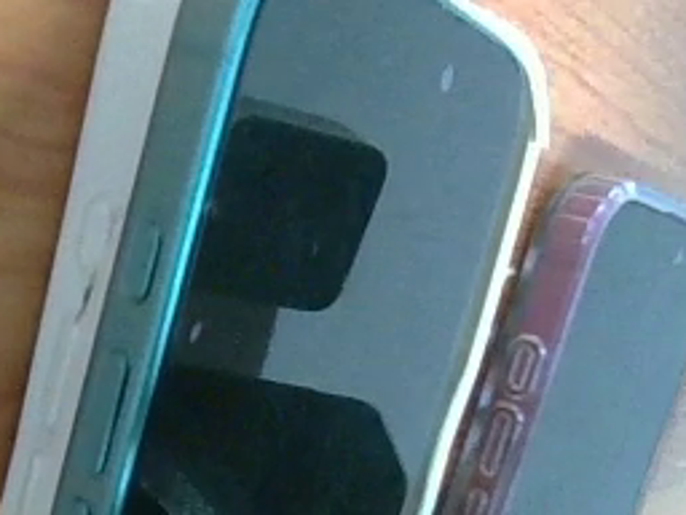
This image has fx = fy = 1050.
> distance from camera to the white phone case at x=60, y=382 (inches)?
4.0 inches.
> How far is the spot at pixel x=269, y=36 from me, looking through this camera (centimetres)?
9.9 centimetres.
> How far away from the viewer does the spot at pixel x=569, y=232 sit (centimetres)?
18.8 centimetres.
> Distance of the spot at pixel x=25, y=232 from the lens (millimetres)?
102 millimetres.
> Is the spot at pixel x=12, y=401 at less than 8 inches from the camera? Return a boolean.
True
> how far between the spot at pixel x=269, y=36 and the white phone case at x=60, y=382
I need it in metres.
0.039 metres.
